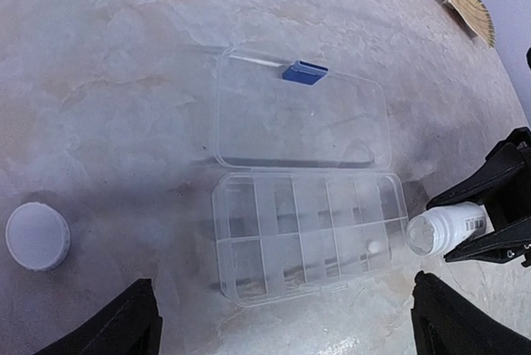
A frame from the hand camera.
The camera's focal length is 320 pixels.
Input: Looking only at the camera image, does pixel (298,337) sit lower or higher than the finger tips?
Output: lower
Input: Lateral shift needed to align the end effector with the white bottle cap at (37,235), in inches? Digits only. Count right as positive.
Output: -4.1
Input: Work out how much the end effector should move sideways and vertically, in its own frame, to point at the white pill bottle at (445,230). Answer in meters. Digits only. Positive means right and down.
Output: [0.100, 0.036]
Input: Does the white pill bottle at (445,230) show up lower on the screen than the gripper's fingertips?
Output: no
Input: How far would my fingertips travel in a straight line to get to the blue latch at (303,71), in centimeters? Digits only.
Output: 15.1
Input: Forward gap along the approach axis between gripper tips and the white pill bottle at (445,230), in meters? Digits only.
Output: 0.066
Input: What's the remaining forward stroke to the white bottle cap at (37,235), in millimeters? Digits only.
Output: 11
